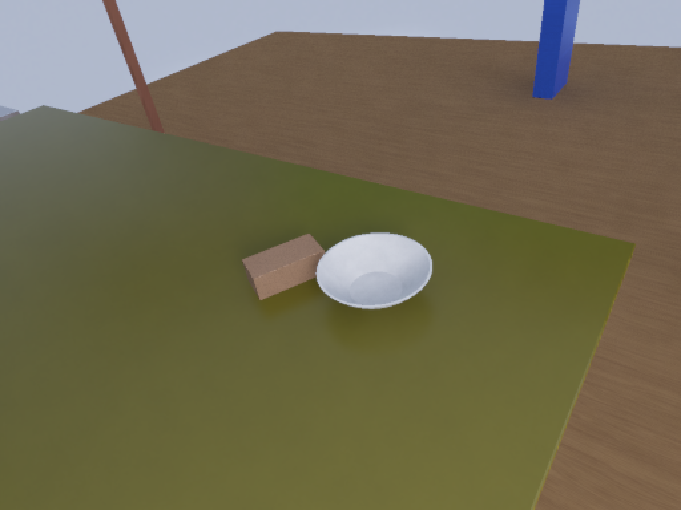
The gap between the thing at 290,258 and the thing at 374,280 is 9 mm.
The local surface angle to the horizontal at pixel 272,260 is 0°.
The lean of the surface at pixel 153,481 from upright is 90°.
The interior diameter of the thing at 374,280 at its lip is 165 mm.
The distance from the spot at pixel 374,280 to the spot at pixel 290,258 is 137 mm.
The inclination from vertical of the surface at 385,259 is 46°.
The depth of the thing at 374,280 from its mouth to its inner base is 44 mm.
